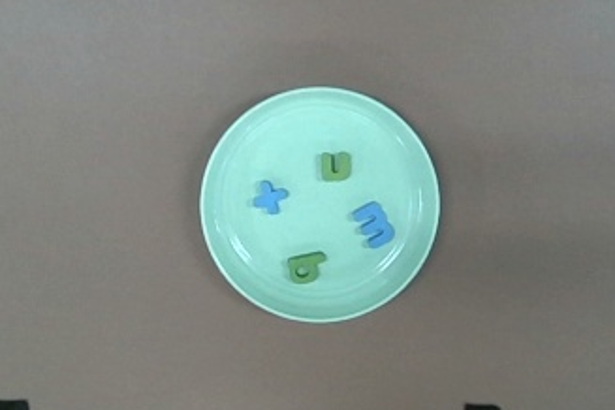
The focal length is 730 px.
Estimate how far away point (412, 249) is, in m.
0.622
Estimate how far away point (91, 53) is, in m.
0.617
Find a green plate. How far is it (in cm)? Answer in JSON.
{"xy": [320, 198], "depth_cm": 63.0}
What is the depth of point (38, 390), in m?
0.655
